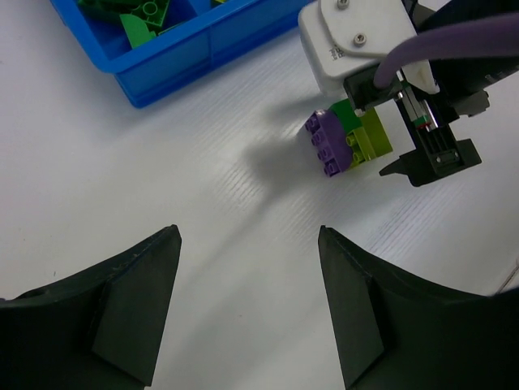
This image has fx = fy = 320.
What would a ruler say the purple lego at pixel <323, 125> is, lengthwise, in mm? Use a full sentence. From one end to the other, the purple lego at pixel <323, 125> is roughly 60 mm.
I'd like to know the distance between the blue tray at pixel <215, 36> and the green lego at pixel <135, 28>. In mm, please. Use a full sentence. From the blue tray at pixel <215, 36> to the green lego at pixel <135, 28> it is 73 mm.
